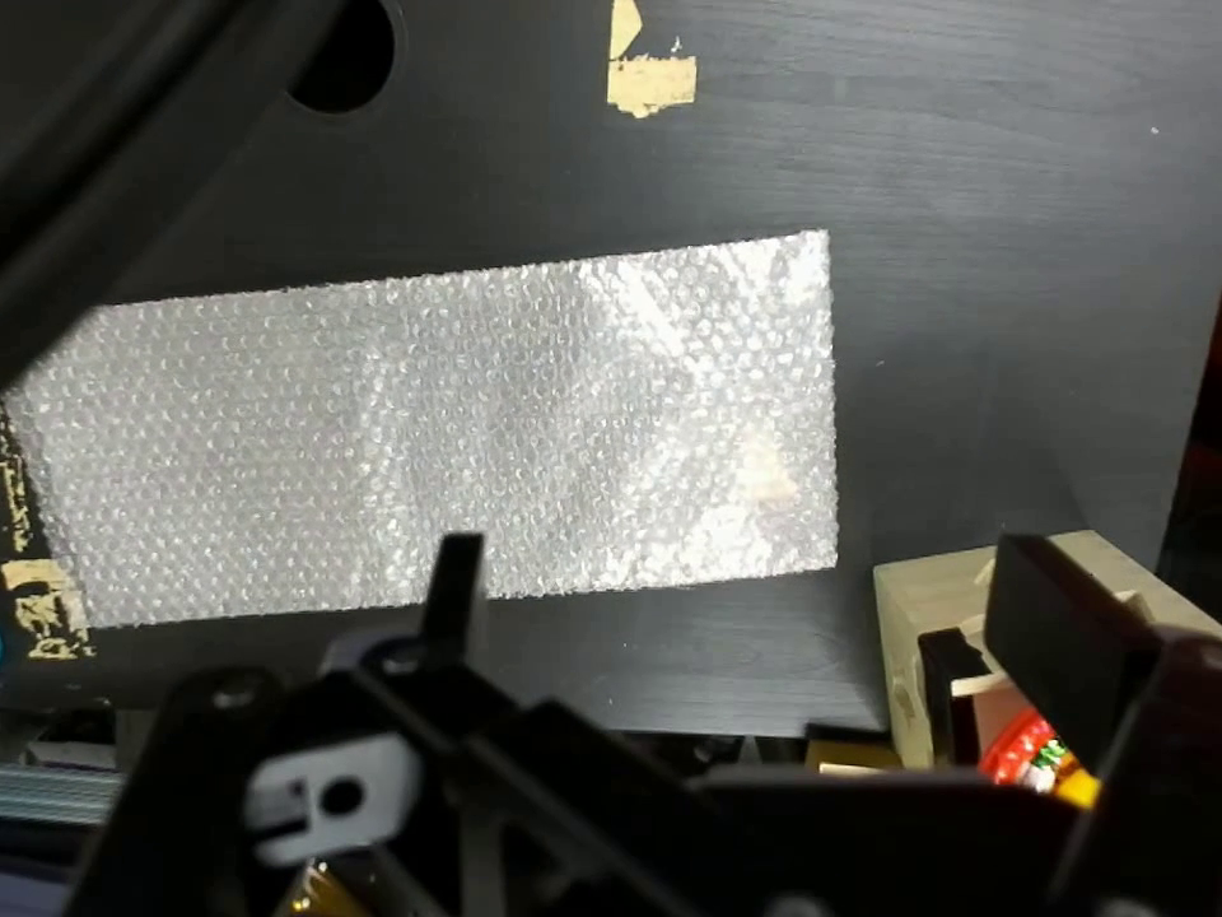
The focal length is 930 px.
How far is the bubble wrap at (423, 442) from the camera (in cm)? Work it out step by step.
Real span ≈ 51.7 cm
Edge pixels: (33, 483), (833, 399)
Span in pixels = √((833 − 33)² + (483 − 399)²) = 804 px
Distance from the camera = focal length × real span ÷ span in pixels = 930 × 51.7 ÷ 804 = 59.8 cm
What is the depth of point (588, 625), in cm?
63.6
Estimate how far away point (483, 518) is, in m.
0.61
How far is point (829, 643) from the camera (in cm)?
63.9
